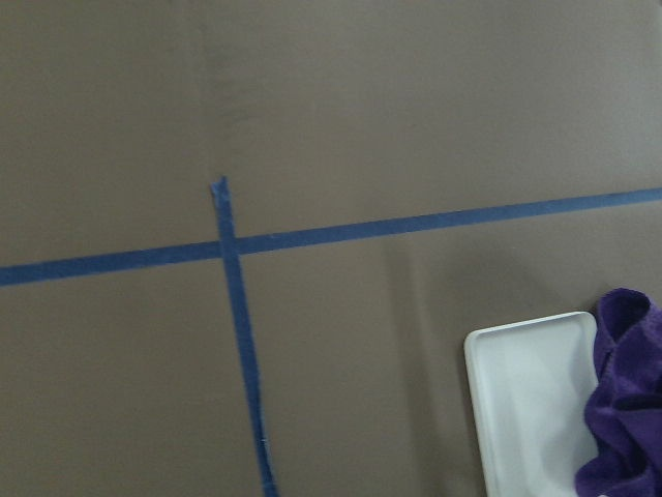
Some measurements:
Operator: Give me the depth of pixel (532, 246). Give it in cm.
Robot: Roughly 35 cm
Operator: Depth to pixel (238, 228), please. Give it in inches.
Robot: Roughly 12 in
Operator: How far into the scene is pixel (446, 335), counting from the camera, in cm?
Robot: Roughly 32 cm
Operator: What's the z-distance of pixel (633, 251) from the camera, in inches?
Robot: Roughly 15 in
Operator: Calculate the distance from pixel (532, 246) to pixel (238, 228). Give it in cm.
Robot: Roughly 21 cm
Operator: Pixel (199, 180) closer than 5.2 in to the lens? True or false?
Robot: False
